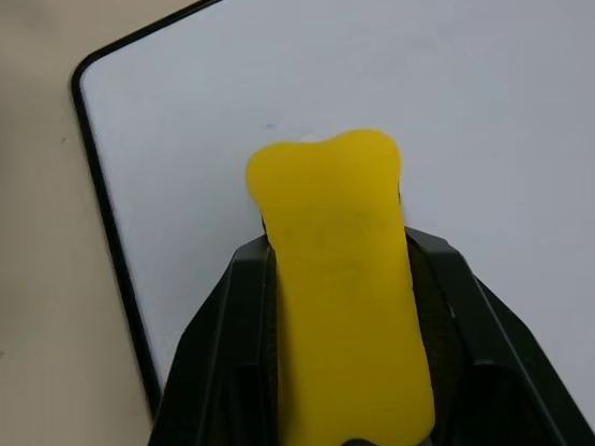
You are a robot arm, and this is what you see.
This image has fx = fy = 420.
> What is the distance between the camera and the spot at pixel (x=472, y=195)?
~10.5 centimetres
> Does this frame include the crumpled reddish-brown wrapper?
no
> Report the depth value at the eraser.
~8.5 centimetres
> Along the viewing direction, how far away is the spot at pixel (x=166, y=235)?
~11.1 centimetres
